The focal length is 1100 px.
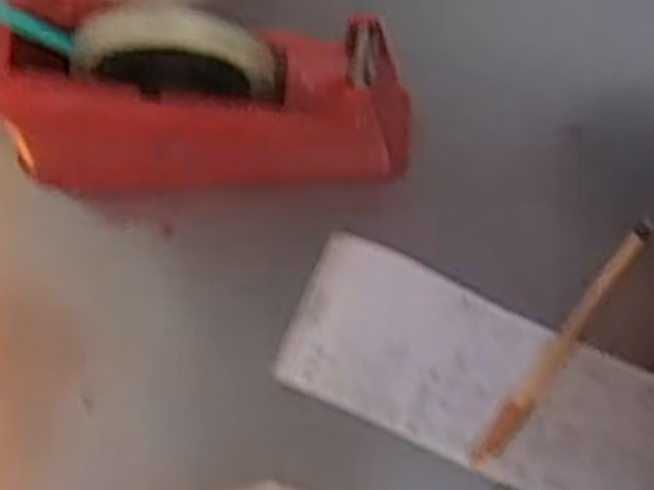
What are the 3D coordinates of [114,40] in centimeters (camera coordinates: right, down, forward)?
(-9.5, -9.2, 50.2)

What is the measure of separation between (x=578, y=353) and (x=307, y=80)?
0.622ft

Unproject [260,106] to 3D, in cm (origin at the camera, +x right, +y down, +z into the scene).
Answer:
(-3.2, -6.7, 53.5)

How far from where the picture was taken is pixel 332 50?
1.770ft

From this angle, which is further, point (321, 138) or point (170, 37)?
point (321, 138)

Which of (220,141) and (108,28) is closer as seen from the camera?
(108,28)

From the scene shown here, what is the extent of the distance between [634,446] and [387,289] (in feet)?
0.47

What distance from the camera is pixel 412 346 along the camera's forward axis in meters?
0.55

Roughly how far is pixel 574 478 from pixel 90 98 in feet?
0.97

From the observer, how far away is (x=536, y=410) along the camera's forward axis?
21.27 inches

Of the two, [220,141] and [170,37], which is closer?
[170,37]

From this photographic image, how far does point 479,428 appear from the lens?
1.781 ft

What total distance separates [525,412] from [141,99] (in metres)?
0.24

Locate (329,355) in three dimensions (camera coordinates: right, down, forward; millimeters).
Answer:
(1, 54, 537)

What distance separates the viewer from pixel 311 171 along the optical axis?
594 millimetres

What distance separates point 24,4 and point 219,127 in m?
0.11

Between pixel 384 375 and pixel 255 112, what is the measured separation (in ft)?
0.47

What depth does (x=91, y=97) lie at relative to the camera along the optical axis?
1.718 ft

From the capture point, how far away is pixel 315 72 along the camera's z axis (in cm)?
53.4

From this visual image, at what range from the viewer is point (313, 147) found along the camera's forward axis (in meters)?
0.56

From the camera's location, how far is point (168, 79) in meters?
0.52
